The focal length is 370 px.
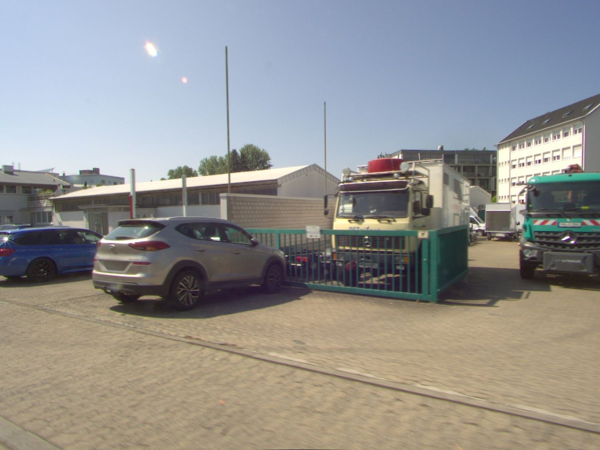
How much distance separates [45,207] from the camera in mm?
36626

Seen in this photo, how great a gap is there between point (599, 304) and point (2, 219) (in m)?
45.5

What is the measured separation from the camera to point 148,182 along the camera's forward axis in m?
32.3

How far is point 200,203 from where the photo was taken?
25.1m

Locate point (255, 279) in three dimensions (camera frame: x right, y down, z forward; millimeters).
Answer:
(-983, 1165, 8079)

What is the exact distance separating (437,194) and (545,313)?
4.12 metres

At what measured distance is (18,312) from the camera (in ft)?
21.1

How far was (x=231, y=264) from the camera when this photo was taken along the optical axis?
7412 mm

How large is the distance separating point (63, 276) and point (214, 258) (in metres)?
6.46

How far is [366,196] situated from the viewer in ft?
36.5

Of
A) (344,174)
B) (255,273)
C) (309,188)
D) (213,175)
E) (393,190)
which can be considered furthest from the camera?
(213,175)

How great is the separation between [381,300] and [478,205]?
170ft

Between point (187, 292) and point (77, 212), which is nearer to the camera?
point (187, 292)

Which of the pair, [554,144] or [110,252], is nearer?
[110,252]

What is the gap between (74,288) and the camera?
872cm

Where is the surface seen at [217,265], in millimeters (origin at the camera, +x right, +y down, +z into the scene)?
(-1597, 748, 7091)

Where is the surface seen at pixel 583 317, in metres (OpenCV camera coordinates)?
(5.20, 1.63, 6.71)

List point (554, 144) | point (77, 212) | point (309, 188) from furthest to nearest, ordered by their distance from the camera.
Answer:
point (554, 144) → point (77, 212) → point (309, 188)

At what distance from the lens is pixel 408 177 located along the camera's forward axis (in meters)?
9.60

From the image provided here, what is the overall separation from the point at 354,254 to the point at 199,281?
4352 mm

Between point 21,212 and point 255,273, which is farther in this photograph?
point 21,212

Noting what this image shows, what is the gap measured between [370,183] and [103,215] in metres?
21.9

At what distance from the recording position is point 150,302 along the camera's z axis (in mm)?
7324
